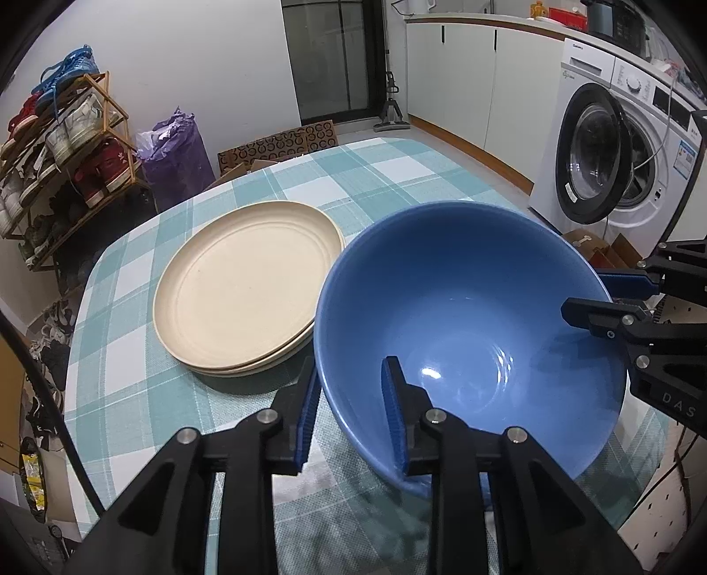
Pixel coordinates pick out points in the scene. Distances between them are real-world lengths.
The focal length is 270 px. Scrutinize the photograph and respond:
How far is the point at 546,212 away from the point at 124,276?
4.568ft

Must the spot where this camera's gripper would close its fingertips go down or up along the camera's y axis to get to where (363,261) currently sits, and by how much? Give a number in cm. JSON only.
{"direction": "up", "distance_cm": 5.3}

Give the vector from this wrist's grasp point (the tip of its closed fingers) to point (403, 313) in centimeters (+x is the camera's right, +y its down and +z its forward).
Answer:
(3.5, -2.1, 5.1)

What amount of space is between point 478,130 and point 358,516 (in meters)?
1.648

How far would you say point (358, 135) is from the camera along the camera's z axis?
1619mm

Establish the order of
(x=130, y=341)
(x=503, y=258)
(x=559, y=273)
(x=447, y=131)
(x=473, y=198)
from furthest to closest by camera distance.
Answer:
(x=447, y=131)
(x=473, y=198)
(x=130, y=341)
(x=503, y=258)
(x=559, y=273)

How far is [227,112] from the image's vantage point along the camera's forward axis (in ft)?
2.569

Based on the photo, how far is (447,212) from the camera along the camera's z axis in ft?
0.518

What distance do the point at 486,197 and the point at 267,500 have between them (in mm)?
411

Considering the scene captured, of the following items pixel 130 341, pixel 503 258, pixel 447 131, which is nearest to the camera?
pixel 503 258

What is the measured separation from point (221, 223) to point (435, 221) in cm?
24.3

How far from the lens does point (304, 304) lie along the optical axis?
0.751 ft

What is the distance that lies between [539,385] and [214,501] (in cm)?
25.1

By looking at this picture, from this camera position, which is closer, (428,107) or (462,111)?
(462,111)

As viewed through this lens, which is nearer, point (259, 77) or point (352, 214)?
point (352, 214)

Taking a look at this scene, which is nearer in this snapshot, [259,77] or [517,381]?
[517,381]

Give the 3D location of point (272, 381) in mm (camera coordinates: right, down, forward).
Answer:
(-65, 71, 207)

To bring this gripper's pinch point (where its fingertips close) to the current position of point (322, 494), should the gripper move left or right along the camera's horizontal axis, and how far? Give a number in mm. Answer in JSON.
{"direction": "left", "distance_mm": 20}

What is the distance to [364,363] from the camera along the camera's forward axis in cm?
14.8

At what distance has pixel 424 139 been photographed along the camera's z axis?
1526 mm

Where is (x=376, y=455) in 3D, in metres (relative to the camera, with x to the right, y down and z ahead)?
(0.009, 0.058, 0.086)

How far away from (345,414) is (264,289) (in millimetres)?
177

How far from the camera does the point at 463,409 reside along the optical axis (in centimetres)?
15.9

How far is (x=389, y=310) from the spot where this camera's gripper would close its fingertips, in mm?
55

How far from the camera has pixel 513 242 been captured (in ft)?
0.506

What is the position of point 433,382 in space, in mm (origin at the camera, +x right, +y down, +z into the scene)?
(55, 59, 170)

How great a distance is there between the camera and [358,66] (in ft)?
4.353
